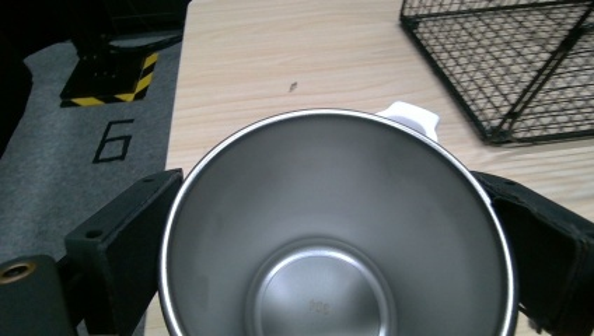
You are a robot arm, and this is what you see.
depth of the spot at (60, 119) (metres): 1.25
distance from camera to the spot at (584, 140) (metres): 0.24
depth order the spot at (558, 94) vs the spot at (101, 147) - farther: spot at (101, 147)
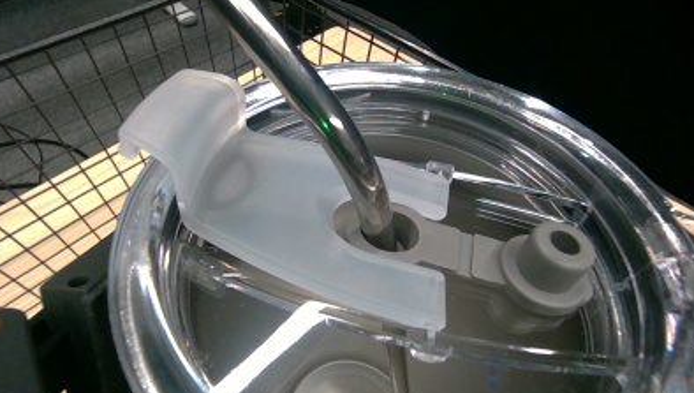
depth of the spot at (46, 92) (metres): 1.26
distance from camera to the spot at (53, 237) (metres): 0.27
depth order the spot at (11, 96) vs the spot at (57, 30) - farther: spot at (57, 30)
